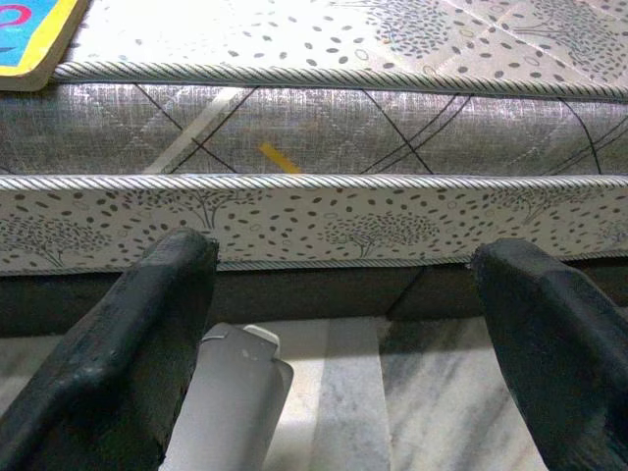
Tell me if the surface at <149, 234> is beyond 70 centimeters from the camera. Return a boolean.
False
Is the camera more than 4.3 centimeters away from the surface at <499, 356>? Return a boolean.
True
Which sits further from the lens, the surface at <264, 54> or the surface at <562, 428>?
The surface at <264, 54>
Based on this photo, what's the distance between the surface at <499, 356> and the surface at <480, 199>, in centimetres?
24.7 centimeters
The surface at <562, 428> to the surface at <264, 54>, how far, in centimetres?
24.7 centimeters
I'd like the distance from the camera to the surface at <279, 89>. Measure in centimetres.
24.3 centimeters
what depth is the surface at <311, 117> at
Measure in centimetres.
25.3 centimeters
